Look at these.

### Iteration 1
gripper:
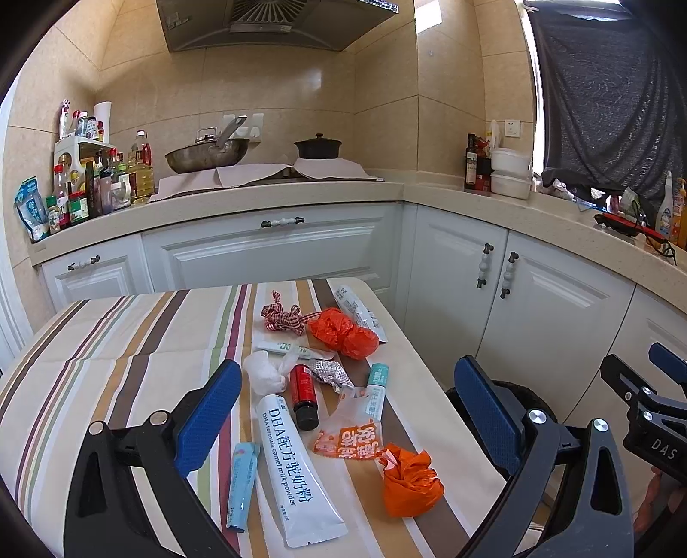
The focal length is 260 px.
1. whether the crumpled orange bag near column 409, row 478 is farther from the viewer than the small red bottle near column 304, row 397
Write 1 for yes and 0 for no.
0
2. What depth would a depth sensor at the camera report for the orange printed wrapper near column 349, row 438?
Roughly 0.194 metres.
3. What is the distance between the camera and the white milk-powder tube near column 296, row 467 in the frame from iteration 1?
Roughly 0.159 metres.

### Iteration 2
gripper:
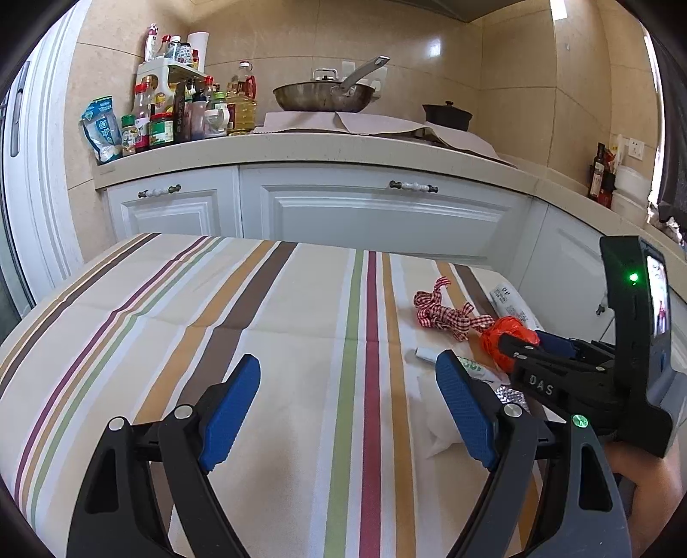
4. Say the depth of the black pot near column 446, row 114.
Roughly 0.695 metres.

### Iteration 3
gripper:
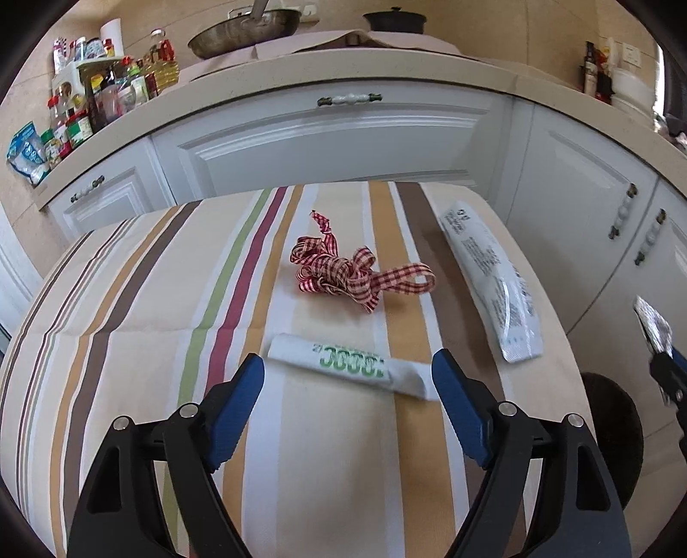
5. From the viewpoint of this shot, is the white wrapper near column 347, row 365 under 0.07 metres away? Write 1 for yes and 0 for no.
0

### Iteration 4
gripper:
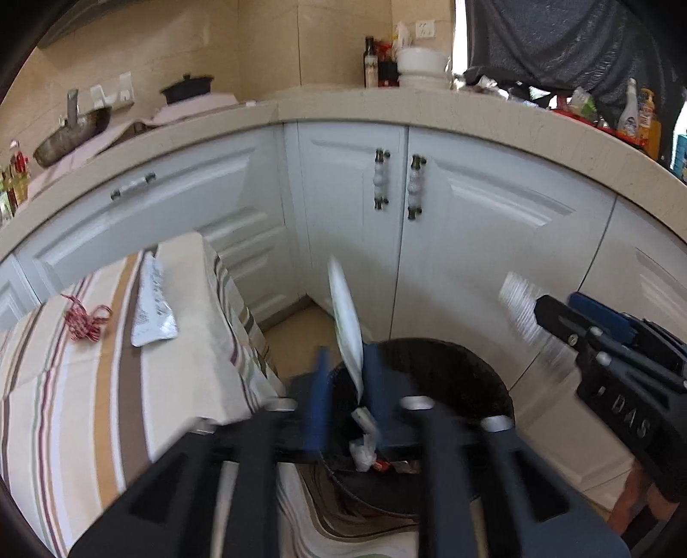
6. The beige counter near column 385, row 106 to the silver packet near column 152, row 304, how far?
Roughly 0.423 metres.
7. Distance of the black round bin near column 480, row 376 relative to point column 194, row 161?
Roughly 0.728 metres.
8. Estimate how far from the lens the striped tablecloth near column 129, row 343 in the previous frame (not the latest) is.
Roughly 0.153 metres.
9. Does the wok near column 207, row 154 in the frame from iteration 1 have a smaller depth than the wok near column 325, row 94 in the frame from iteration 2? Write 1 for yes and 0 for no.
0
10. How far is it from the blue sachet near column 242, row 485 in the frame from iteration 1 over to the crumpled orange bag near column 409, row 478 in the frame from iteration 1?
Roughly 0.123 metres.
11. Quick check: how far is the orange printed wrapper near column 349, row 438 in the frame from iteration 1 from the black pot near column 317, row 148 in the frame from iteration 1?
Roughly 0.962 metres.
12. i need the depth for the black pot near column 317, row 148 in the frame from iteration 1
Roughly 0.892 metres.
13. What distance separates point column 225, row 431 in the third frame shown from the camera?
Roughly 0.070 metres.
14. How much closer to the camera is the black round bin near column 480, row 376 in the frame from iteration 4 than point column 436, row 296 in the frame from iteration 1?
0.463 metres.
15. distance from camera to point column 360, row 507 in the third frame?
Roughly 0.088 metres.
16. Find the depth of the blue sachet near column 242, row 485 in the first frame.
Roughly 0.145 metres.
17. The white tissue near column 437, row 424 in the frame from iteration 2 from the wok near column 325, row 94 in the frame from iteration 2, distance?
Roughly 0.757 metres.
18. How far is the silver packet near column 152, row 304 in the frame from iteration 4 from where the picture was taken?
Roughly 0.187 metres.
